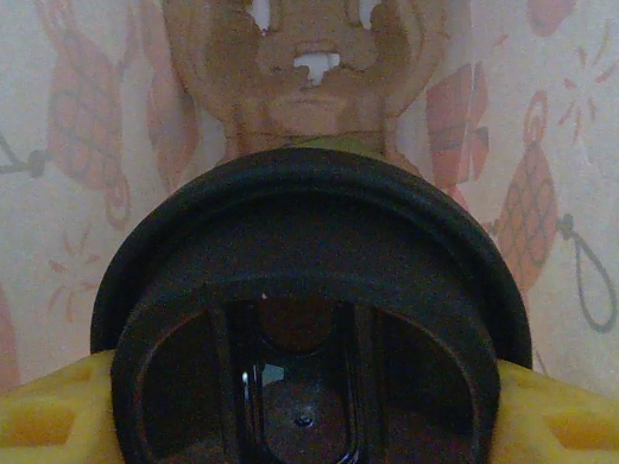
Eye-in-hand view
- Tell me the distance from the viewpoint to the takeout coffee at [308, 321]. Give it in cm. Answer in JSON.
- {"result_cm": 8.2}
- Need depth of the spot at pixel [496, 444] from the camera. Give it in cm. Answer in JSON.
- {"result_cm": 8.2}
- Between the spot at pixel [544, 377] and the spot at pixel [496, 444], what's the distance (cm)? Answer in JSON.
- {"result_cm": 1.4}
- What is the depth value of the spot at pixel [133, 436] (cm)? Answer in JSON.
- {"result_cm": 7.8}
